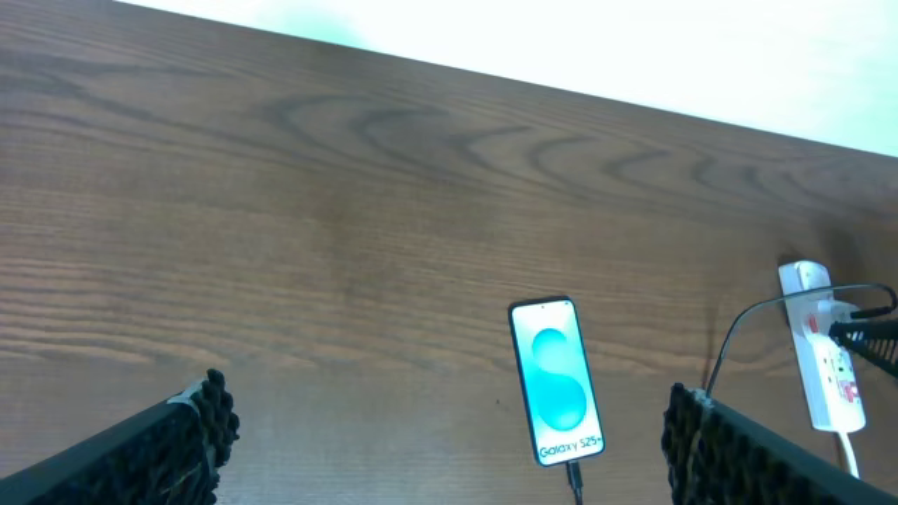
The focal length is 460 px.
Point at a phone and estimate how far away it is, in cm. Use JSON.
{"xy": [550, 349], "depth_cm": 47.1}
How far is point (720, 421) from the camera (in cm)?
8.1
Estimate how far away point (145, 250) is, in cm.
40.1
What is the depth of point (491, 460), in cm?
43.1
